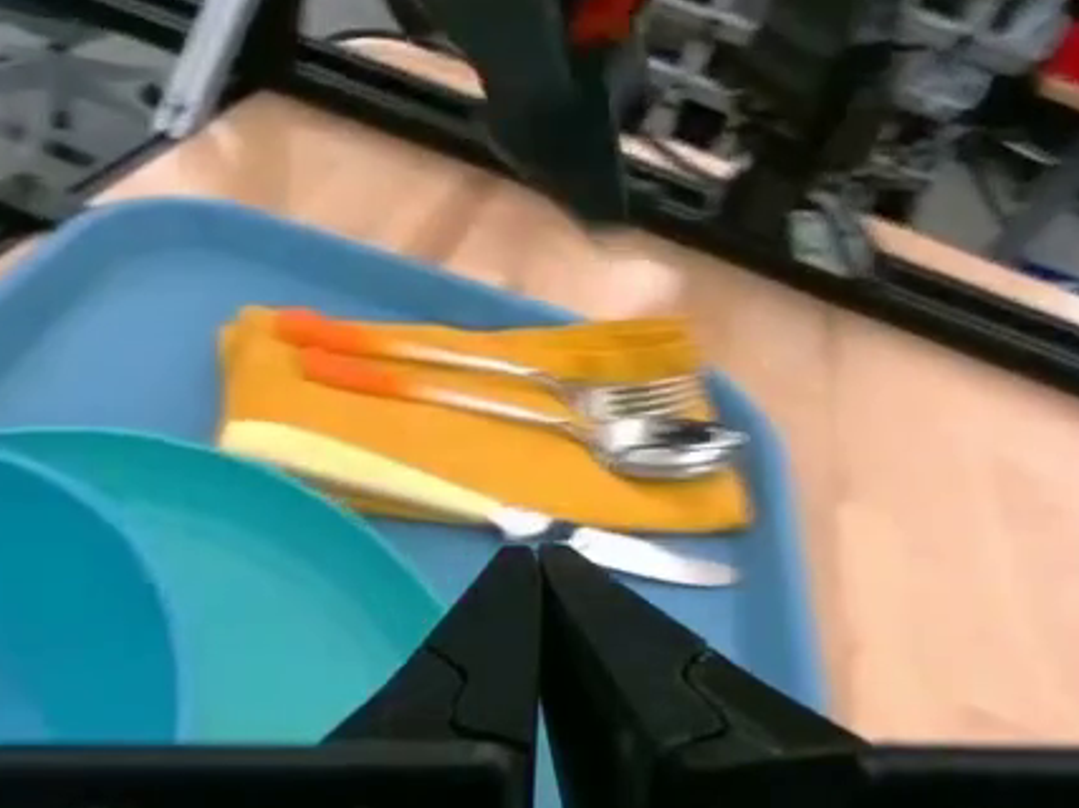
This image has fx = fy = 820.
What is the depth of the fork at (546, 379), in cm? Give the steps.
Actual span ≈ 20.2 cm
Opposite edges: (276, 334), (697, 405)
Apparent span = √((697 − 276)² + (405 − 334)²) = 427 px
Distance = focal length × actual span ÷ apparent span = 820 × 20.2 ÷ 427 = 38.8 cm
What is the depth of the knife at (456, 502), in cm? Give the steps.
Actual span ≈ 20.9 cm
Opposite edges: (225, 429), (714, 585)
Apparent span = √((714 − 225)² + (585 − 429)²) = 513 px
Distance = focal length × actual span ÷ apparent span = 820 × 20.9 ÷ 513 = 33.4 cm
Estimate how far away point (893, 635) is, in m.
0.352
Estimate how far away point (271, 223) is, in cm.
42.7
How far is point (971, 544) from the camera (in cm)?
41.0
